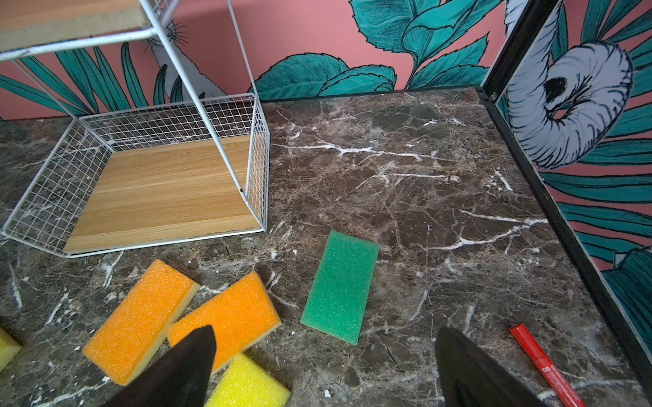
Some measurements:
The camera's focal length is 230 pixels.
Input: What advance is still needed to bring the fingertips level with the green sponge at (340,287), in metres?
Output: 0.149 metres
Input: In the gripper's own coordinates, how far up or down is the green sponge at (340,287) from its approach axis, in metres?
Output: 0.117 metres down
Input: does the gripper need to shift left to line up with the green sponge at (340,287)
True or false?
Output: false
